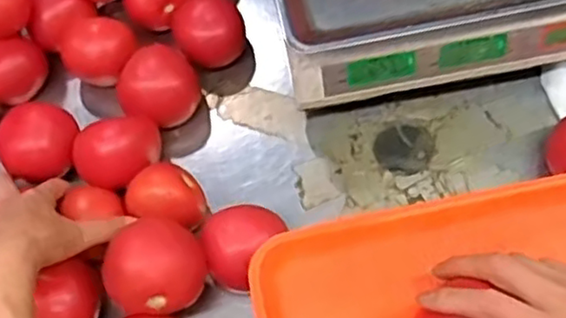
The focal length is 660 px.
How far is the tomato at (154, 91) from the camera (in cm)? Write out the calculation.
Endpoints: (116, 87), (201, 87)
Actual span ≈ 8.0 cm
Span in pixels = 201 − 116 = 85 px
Depth = focal length × actual span ÷ span in pixels = 660 × 8.0 ÷ 85 = 62.1 cm
